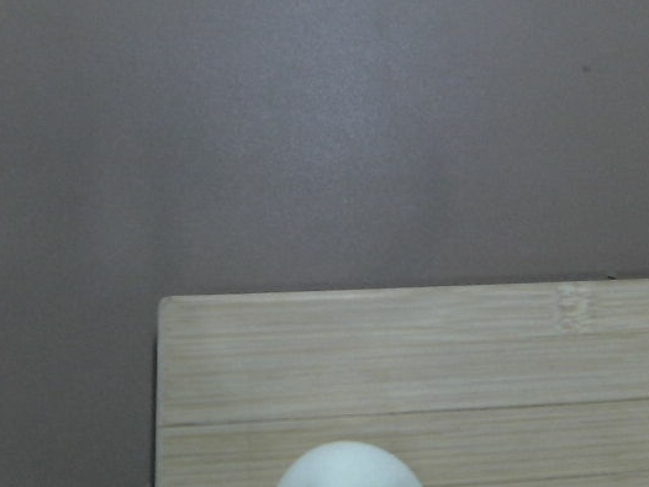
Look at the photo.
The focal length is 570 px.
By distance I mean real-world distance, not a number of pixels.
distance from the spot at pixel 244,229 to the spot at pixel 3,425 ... 4.1 inches
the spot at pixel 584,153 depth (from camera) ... 9.8 inches
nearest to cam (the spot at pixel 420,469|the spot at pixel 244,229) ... The spot at pixel 420,469
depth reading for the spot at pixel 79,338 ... 7.7 inches
